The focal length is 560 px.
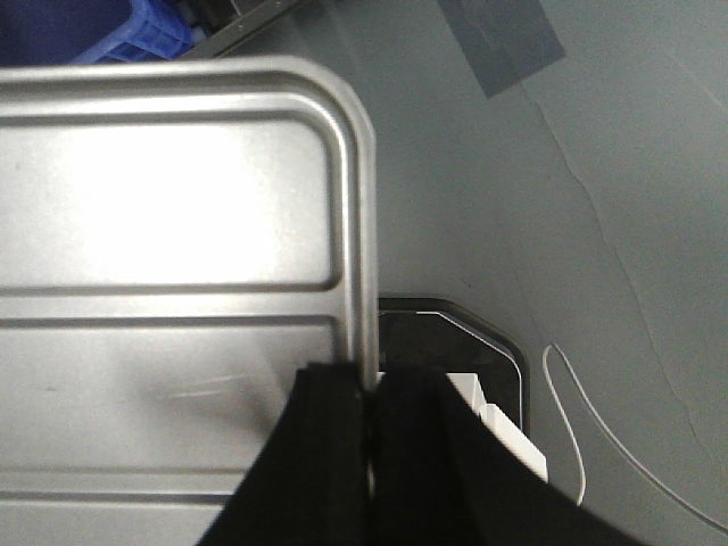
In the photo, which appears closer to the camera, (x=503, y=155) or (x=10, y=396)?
(x=10, y=396)

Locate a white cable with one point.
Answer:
(568,421)

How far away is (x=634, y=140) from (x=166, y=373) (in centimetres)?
90.6

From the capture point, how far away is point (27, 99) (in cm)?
11.8

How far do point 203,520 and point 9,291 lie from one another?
7.0cm

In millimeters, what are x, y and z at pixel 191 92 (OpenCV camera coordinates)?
(-35, -32, 114)

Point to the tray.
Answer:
[172,195]

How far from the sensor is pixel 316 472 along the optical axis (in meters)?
0.079

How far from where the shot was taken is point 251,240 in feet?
0.388

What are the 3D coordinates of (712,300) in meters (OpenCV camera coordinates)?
(0.632, 0.087, 1.023)

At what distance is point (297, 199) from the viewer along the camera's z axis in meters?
0.116

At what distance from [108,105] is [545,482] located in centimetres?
10.6

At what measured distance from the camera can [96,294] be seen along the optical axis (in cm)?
12.4

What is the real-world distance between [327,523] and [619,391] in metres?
1.003

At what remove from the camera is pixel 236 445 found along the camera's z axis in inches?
5.07

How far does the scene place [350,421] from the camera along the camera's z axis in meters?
0.092

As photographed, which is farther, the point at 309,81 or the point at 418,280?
the point at 418,280

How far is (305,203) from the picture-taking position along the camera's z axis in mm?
116

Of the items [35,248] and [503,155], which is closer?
[35,248]
